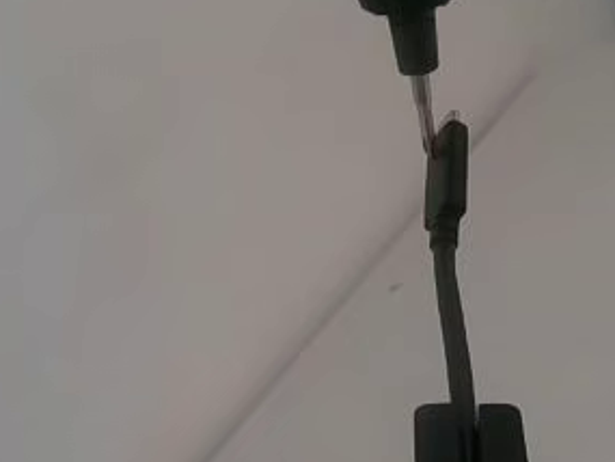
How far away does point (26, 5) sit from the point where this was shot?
Around 47.4 centimeters.
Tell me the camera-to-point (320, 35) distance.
I'd say 62.6 centimeters.
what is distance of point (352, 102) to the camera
I'd estimate 65.0 centimeters.
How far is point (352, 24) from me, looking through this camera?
Roughly 64.6 centimeters.
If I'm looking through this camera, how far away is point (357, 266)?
64.6 centimeters.
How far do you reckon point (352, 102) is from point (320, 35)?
5.5 centimeters
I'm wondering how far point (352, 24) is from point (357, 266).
Roughly 17.8 centimeters.
